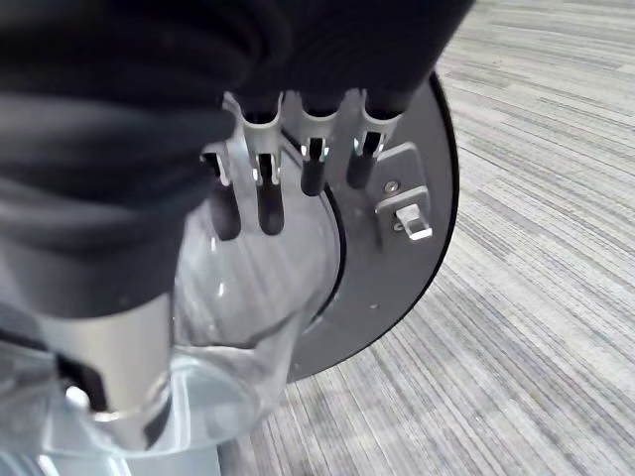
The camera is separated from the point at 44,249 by 5.9 centimeters.
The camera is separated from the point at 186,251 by 21.8 centimeters.
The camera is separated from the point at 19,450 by 19.3 centimeters.
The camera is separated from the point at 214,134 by 6.6 centimeters.
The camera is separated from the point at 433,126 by 20.0 centimeters.
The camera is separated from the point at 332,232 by 24.1 centimeters.
